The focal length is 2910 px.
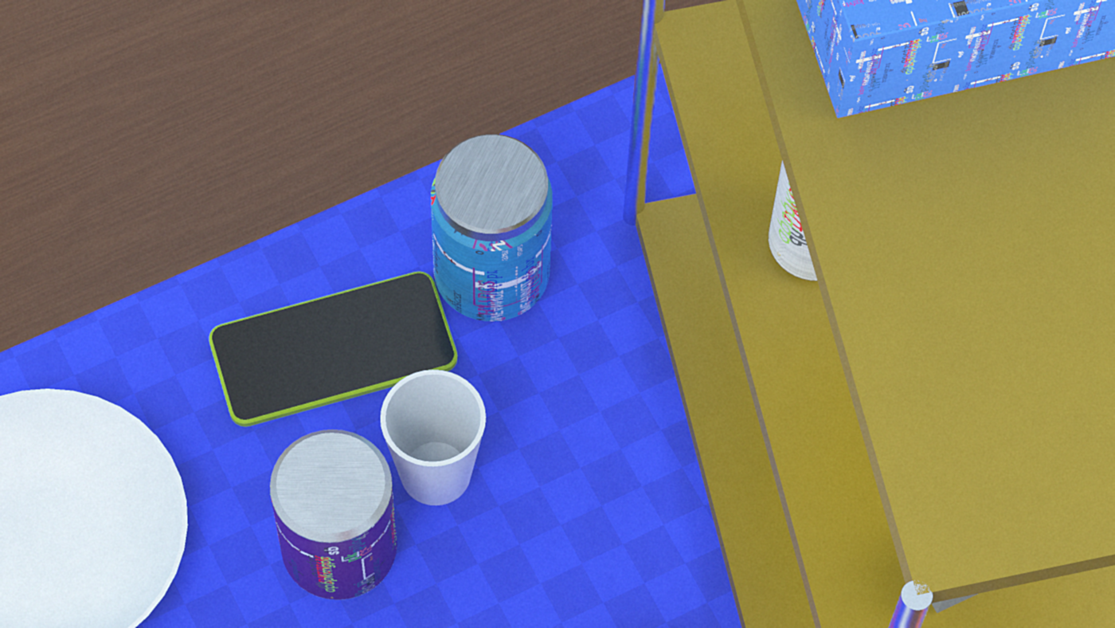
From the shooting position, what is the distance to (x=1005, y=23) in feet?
4.544

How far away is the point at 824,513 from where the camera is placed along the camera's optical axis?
160.3cm

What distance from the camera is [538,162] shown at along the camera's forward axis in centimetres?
184.4

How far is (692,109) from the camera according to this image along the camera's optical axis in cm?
171.1

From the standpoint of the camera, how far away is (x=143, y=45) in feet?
9.372

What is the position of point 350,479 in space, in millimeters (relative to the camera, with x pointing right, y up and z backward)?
(-126, -100, -1770)

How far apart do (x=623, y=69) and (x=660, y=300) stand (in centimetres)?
95.3

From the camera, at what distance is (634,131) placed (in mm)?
1858

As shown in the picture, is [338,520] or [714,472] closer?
[338,520]

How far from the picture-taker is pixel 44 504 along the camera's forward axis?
187.2cm

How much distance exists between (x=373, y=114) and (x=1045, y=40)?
147.8 cm

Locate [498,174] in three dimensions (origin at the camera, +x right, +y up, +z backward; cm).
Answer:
(-3.7, 8.8, -184.0)

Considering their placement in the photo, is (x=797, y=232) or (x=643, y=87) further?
(x=643, y=87)

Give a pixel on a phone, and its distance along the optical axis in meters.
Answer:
[331,348], 1.919 meters

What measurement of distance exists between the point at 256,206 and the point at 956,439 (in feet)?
4.962

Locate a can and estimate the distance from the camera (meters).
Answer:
[334, 514], 1.759 meters

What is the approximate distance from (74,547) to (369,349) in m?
0.231

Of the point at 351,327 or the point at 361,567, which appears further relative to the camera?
the point at 351,327

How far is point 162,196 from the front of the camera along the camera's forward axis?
278.5 centimetres
